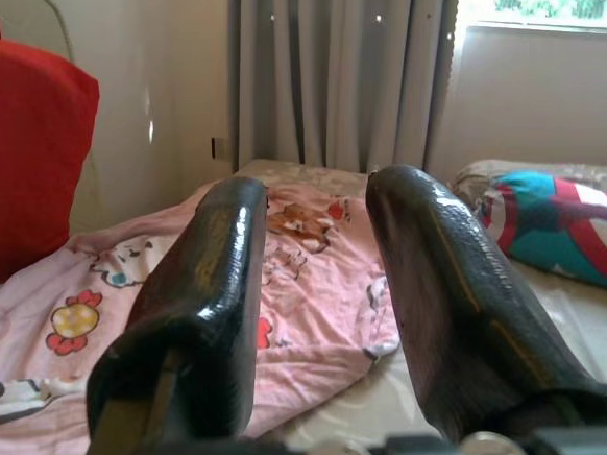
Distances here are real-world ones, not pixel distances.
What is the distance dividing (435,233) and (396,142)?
1415 millimetres

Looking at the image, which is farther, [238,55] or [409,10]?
[238,55]

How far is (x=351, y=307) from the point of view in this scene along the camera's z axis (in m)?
0.763

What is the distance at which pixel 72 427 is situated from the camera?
18.87 inches

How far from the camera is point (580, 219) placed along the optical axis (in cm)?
88.4

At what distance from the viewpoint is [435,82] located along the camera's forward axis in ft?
4.305

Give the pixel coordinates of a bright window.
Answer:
(553, 2)

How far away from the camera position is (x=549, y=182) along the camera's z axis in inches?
37.57

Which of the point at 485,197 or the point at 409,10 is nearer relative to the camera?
the point at 485,197

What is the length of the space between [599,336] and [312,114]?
105.5 centimetres

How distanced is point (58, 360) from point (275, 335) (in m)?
0.311

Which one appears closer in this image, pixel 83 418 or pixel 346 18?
pixel 83 418

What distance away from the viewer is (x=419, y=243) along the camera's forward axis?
7.0 cm

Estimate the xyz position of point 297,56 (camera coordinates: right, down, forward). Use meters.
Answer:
(-0.020, -0.573, 1.408)

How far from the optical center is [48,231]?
0.828 metres

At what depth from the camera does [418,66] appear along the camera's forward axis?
1.286m

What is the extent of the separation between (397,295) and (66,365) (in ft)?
2.104

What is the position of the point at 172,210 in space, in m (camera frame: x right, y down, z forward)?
(-0.324, -0.042, 1.042)
